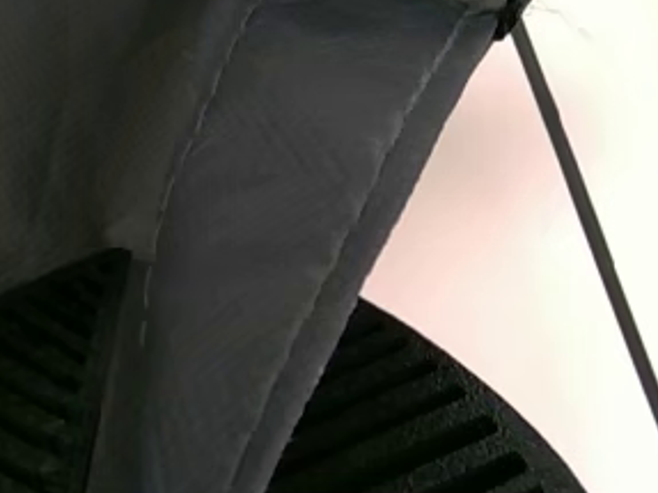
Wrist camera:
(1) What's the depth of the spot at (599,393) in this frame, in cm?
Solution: It's about 54.3 centimetres away.
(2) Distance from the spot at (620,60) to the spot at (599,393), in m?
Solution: They're about 0.257 metres apart.
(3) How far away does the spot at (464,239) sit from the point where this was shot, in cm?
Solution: The camera is 50.4 centimetres from the spot at (464,239).
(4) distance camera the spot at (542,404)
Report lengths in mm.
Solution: Close to 509 millimetres.
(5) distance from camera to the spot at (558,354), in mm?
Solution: 529 millimetres, roughly.
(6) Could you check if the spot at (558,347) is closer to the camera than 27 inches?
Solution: yes
